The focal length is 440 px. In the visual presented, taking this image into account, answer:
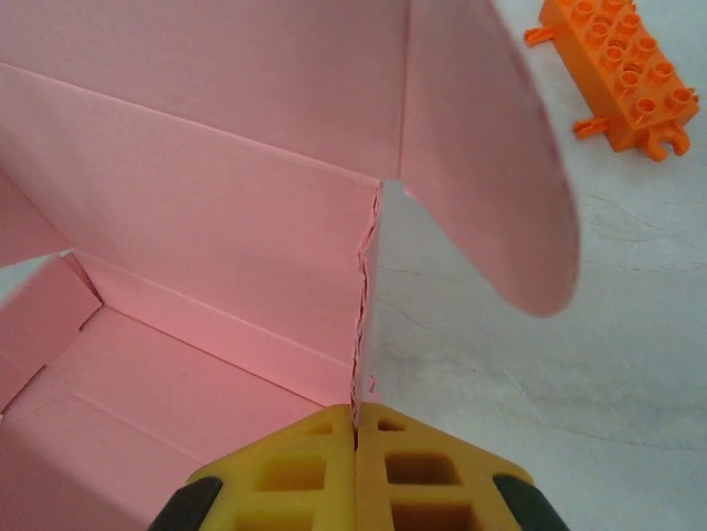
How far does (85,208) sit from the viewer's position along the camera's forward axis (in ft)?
0.484

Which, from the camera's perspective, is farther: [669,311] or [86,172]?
[669,311]

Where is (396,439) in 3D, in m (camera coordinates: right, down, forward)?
(0.008, 0.030, 0.074)

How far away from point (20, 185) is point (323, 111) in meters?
0.141

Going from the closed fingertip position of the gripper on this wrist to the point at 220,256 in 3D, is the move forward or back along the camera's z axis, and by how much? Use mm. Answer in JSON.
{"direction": "forward", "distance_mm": 42}

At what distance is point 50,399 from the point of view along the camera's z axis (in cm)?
19.4

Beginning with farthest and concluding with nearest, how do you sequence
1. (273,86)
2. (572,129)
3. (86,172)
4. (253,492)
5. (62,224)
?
(572,129) > (62,224) > (86,172) > (273,86) > (253,492)

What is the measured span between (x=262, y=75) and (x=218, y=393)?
148mm

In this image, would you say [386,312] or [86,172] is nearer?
[86,172]

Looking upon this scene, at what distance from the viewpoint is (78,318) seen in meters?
0.201

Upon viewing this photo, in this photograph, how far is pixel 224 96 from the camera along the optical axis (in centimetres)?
8.7

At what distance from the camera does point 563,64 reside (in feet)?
0.770

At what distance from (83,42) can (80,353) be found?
15.6 cm

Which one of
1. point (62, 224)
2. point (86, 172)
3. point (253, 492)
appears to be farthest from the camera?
point (62, 224)

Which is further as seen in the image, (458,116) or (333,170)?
(333,170)

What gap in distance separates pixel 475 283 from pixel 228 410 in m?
0.125

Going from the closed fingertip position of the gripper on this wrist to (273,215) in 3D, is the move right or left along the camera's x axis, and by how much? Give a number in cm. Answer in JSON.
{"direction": "left", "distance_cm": 2.0}

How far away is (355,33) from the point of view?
6.7 centimetres

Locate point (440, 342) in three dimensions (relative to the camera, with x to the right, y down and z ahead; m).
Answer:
(0.041, 0.034, 0.196)

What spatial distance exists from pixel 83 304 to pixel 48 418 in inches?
2.03

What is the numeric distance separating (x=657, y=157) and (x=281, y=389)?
203 millimetres

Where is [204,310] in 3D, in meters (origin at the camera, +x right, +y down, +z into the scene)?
(-0.055, 0.017, 0.167)

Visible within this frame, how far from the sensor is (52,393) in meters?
0.195

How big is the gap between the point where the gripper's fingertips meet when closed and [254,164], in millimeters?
63

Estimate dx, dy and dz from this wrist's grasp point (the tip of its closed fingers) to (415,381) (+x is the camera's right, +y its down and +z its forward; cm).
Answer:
(2.8, 1.5, 9.9)

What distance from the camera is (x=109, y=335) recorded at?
20.3 centimetres

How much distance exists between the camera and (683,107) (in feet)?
0.640
